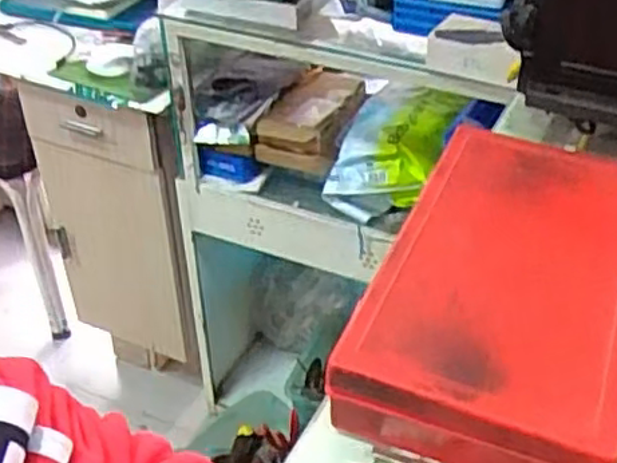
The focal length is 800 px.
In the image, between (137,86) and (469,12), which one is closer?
(469,12)

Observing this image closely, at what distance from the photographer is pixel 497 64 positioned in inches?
36.49

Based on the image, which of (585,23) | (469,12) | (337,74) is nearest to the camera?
(585,23)

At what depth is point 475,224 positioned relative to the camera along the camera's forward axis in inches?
23.85

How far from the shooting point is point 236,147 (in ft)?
3.96

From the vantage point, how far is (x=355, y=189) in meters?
1.18

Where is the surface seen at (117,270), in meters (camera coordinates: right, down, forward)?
(-0.355, 0.073, 1.487)

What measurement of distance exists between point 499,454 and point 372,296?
128 millimetres

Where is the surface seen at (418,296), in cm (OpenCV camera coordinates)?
(7.6, 4.5, 54.9)

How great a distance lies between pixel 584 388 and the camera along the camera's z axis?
0.49 m

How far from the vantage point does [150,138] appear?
1224 millimetres

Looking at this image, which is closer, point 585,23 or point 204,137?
point 585,23

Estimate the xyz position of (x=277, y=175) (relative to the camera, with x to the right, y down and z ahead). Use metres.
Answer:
(-0.047, -0.085, 1.224)

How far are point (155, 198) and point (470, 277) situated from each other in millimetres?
824

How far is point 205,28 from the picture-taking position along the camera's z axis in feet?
3.47

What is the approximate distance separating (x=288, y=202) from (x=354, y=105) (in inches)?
7.63

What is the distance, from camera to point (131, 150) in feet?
4.12

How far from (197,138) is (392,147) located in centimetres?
29.1

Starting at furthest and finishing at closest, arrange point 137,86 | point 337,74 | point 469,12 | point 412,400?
point 337,74
point 137,86
point 469,12
point 412,400

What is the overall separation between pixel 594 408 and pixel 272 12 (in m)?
0.72

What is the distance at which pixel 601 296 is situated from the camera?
54.9 cm

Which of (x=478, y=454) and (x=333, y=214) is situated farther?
(x=333, y=214)

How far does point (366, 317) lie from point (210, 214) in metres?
0.79
